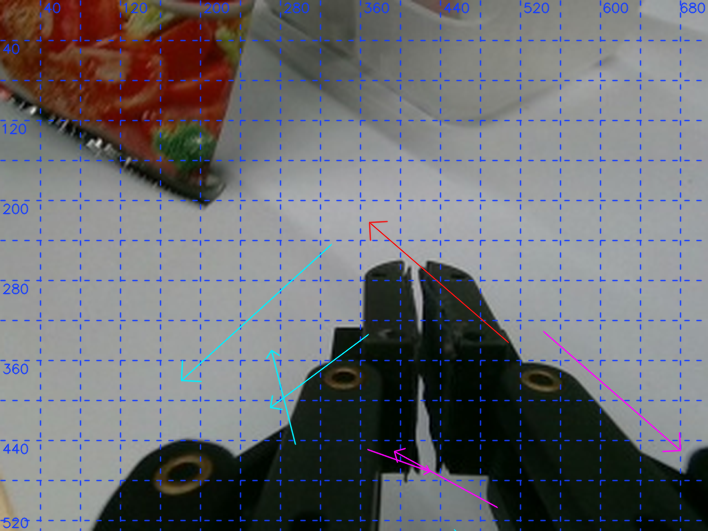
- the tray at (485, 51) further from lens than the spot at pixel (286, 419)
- yes
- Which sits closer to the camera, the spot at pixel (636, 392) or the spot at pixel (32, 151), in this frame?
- the spot at pixel (636, 392)
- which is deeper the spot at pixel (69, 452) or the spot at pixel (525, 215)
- the spot at pixel (525, 215)
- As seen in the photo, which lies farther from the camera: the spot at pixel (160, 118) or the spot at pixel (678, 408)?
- the spot at pixel (160, 118)
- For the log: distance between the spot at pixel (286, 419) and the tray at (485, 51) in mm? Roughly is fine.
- 166 millimeters
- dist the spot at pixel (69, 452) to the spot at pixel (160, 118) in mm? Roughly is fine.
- 131 millimeters
